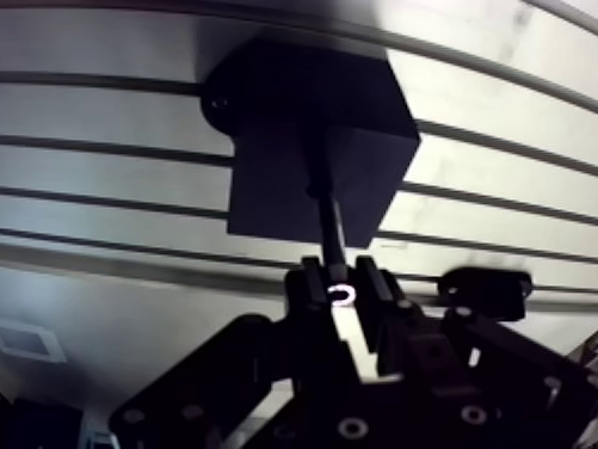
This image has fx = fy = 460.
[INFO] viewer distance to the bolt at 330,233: 186 millimeters.
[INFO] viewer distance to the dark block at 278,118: 178 millimeters.
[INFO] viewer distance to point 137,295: 368 millimeters.
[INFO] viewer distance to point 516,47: 223 millimeters.
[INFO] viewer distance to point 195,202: 306 millimeters.
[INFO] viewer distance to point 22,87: 224 millimeters.
